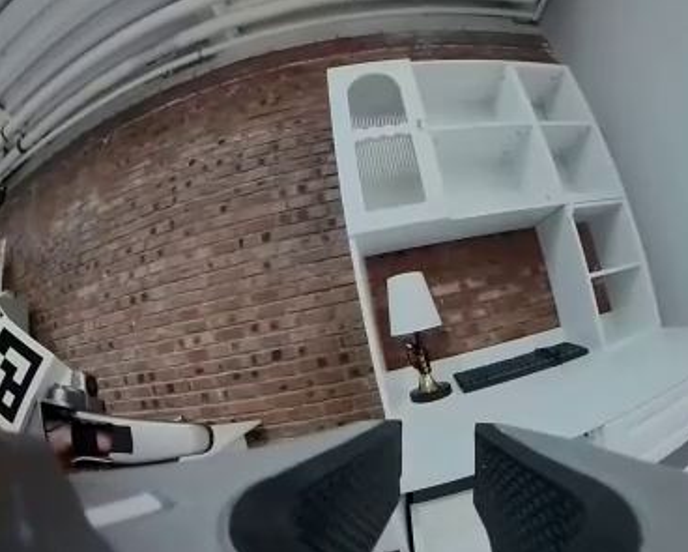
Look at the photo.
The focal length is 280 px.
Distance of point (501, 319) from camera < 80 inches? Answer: Yep
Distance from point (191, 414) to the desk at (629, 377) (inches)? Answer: About 60.8 inches
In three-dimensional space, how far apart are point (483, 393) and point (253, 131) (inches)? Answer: About 57.1 inches
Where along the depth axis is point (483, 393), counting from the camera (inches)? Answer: About 25.8 inches
